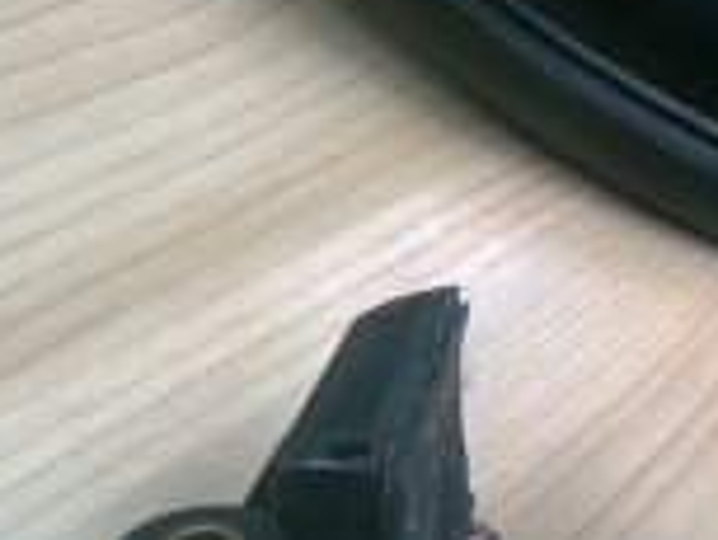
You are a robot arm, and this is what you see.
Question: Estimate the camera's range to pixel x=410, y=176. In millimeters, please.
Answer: About 168 millimeters from the camera.

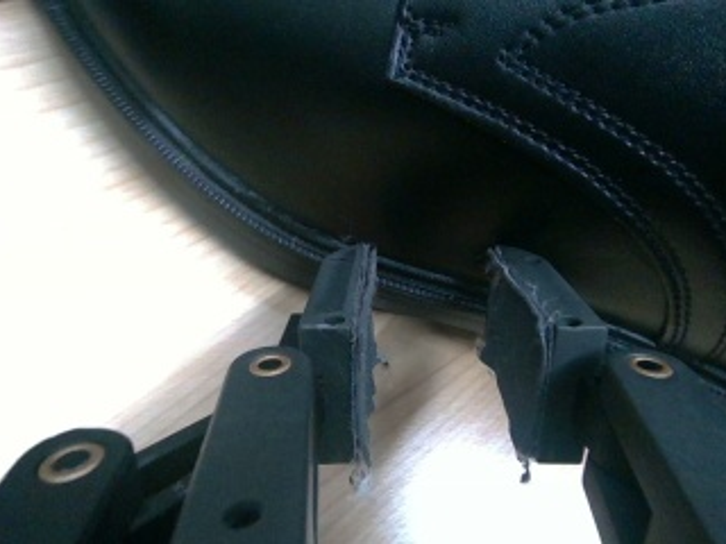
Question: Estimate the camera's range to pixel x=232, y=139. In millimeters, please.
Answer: About 103 millimeters from the camera.

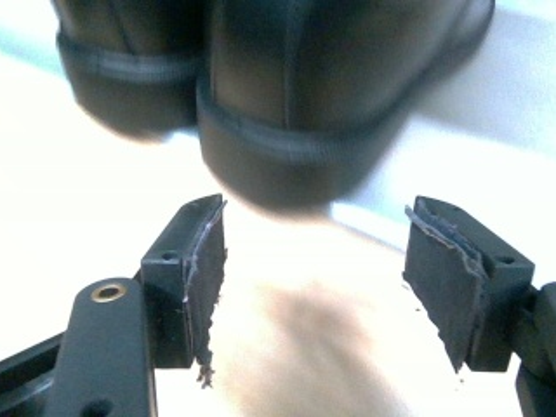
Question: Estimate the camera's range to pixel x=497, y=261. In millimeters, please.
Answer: About 70 millimeters from the camera.

